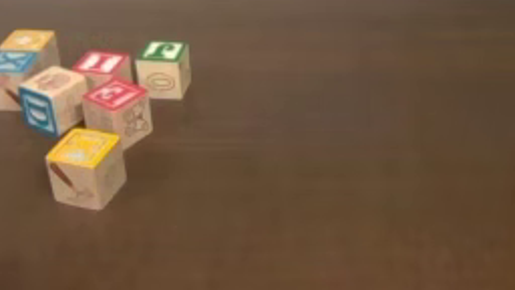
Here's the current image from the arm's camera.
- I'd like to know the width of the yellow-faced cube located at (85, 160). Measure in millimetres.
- Approximately 40 mm.
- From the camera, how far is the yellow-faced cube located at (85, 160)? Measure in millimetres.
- Approximately 351 mm.
